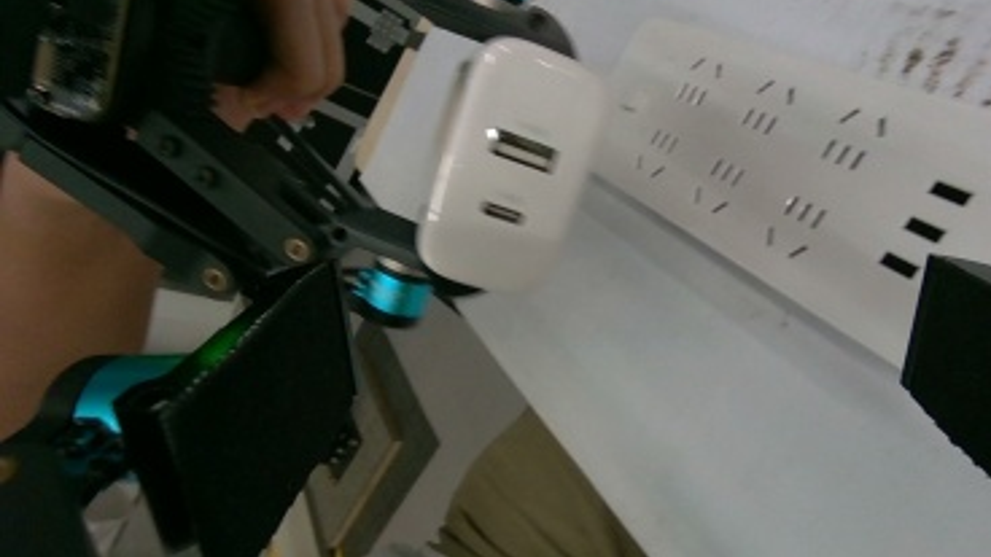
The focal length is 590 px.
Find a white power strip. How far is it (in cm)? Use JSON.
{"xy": [830, 173], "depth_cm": 22.0}
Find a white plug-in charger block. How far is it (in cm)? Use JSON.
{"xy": [526, 119], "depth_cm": 11.4}
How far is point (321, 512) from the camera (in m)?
1.776
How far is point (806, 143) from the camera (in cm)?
23.1
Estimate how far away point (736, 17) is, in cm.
30.7
